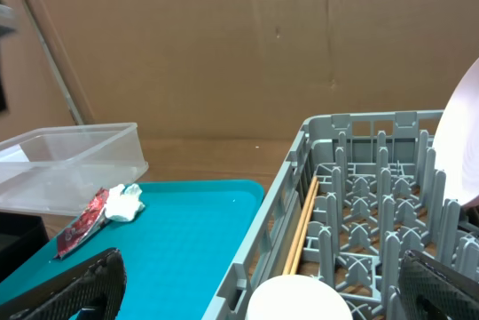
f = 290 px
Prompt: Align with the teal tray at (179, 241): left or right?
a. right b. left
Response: b. left

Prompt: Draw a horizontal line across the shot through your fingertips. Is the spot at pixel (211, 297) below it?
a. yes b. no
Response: a. yes

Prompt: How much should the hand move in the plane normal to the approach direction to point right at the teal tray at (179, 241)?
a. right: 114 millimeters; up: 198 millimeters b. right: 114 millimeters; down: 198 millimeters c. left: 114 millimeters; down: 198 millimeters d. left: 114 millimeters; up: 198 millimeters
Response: c. left: 114 millimeters; down: 198 millimeters

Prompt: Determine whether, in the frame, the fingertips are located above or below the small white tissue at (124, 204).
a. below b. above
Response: a. below

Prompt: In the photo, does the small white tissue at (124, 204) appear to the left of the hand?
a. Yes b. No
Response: a. Yes

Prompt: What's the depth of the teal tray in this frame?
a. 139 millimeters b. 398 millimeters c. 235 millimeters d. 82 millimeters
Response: b. 398 millimeters

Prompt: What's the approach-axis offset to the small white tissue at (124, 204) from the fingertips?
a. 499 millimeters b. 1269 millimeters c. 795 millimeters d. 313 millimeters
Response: d. 313 millimeters

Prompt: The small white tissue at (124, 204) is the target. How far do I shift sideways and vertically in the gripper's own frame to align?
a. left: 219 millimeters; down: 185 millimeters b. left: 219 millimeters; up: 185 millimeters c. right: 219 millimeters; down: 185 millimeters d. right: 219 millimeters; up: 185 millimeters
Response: a. left: 219 millimeters; down: 185 millimeters

